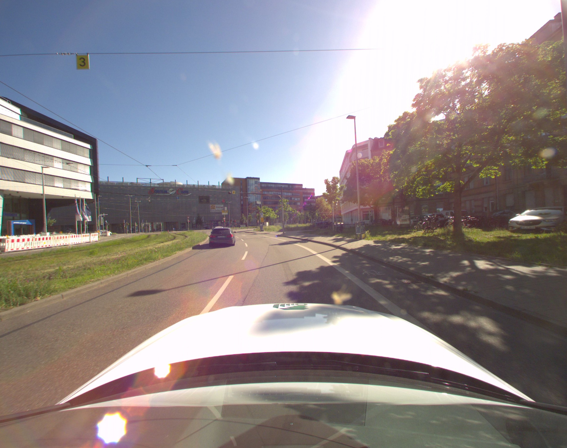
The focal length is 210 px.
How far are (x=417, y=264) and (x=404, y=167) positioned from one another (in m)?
9.42

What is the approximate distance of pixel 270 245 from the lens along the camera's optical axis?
15071mm

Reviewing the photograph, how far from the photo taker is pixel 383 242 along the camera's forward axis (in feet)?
39.2

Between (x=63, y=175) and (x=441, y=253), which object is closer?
(x=441, y=253)

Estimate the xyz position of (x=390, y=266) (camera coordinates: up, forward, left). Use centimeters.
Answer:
(-143, 710, -344)

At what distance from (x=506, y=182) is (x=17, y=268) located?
142 feet

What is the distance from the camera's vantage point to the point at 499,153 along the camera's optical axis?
1080 centimetres

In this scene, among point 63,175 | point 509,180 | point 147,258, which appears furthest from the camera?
point 63,175

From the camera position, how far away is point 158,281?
19.7ft

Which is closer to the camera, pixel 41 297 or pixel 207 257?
pixel 41 297

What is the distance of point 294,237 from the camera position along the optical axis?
74.6 feet

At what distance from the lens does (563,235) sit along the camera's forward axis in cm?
843

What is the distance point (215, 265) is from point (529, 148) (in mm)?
15041

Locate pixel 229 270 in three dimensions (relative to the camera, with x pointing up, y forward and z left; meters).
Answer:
(-1.57, 7.14, 1.95)

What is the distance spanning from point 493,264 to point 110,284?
34.5 feet

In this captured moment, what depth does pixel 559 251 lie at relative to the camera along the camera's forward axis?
604cm

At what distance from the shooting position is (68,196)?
4217cm

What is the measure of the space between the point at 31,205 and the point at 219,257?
58172mm

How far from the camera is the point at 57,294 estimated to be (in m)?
4.71

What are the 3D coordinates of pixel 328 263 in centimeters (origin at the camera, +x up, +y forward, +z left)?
(-148, 782, -152)

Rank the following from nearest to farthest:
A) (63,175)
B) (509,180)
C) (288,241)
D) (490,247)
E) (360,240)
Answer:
(490,247) → (360,240) → (288,241) → (509,180) → (63,175)

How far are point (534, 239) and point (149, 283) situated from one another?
13.5m

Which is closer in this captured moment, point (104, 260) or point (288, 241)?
point (104, 260)
